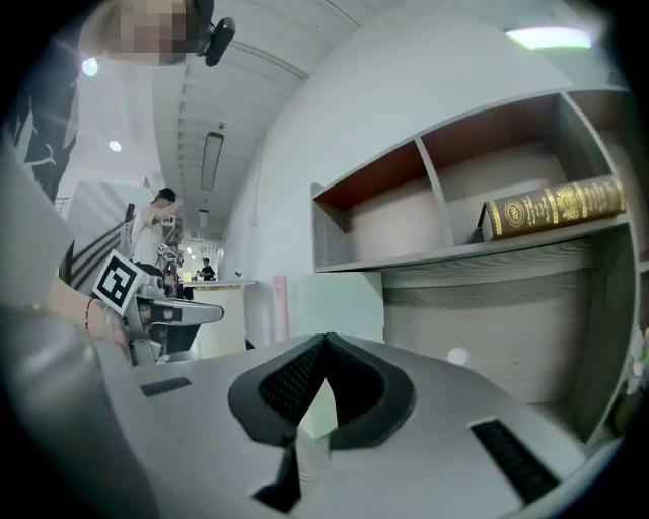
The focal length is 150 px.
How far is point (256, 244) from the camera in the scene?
134.1 centimetres

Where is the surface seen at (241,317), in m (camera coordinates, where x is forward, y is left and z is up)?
(0.817, 0.495, -0.355)

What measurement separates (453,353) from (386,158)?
0.446m

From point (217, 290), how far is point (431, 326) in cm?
94.6

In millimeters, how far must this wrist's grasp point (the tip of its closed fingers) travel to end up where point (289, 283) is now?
161

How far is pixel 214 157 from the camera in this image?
1.452 meters

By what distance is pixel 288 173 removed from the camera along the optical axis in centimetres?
91.5

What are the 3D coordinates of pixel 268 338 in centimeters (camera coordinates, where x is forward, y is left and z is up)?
(106.2, 43.4, -61.3)

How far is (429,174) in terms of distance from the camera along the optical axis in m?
0.200

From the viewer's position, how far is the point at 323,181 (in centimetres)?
63.1

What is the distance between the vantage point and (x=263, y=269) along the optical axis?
45.78 inches

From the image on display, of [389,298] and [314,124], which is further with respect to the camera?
[314,124]

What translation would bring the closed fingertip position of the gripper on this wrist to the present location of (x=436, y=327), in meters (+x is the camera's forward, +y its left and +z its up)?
(0.178, -0.261, -0.105)

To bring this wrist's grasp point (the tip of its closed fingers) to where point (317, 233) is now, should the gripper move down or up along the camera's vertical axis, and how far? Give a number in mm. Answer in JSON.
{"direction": "up", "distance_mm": 123}

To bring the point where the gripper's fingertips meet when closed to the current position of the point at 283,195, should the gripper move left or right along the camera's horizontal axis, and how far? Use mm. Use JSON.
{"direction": "left", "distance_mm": 265}

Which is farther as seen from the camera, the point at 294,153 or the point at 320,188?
the point at 294,153

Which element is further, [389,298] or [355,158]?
[355,158]

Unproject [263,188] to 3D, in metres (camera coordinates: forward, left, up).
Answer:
(1.321, 0.583, 0.668)

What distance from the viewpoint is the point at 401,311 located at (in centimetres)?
35.4

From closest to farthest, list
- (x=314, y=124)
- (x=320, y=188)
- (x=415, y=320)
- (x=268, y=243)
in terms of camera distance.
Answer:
1. (x=415, y=320)
2. (x=320, y=188)
3. (x=314, y=124)
4. (x=268, y=243)

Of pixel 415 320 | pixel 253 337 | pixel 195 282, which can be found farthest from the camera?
pixel 253 337

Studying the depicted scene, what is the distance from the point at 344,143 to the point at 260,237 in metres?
1.014

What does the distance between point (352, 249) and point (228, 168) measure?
281.0 cm

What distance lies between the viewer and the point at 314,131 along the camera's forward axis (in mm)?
717

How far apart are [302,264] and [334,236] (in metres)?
0.310

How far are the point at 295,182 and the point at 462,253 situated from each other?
0.867 metres

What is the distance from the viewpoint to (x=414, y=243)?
34.1 centimetres
